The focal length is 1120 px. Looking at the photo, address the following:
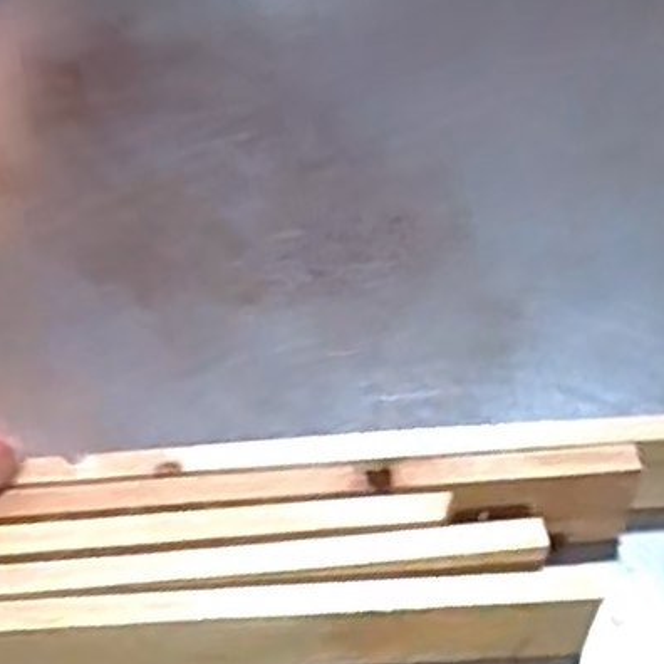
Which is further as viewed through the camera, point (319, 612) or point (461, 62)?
point (461, 62)

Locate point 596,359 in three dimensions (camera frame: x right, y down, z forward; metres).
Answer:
(0.145, 0.015, 0.616)

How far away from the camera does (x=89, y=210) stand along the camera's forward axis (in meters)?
0.71

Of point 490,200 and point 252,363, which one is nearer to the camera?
point 252,363

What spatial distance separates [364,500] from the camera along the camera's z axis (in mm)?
502

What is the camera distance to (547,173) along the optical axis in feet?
2.27

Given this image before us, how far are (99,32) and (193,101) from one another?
93 mm

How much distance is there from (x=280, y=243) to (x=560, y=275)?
6.58 inches

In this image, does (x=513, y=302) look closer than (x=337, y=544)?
No

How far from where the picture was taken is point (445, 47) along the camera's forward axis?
2.591 ft

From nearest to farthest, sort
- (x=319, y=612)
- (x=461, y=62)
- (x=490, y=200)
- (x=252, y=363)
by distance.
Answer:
(x=319, y=612)
(x=252, y=363)
(x=490, y=200)
(x=461, y=62)

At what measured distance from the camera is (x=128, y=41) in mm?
797

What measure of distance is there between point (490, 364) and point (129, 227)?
243 millimetres

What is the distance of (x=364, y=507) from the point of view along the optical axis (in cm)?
50.0

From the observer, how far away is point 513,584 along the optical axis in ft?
1.56

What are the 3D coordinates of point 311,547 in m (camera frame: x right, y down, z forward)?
(-0.009, 0.094, 0.490)

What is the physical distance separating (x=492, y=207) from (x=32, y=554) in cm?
34.6

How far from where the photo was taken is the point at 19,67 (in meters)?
0.78

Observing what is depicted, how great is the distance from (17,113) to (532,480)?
17.29 inches

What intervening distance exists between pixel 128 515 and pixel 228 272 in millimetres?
205

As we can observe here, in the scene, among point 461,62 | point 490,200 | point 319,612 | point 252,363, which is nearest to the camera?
point 319,612

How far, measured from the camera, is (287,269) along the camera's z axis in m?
0.67

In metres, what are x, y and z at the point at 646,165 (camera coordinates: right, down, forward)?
(0.193, -0.102, 0.691)
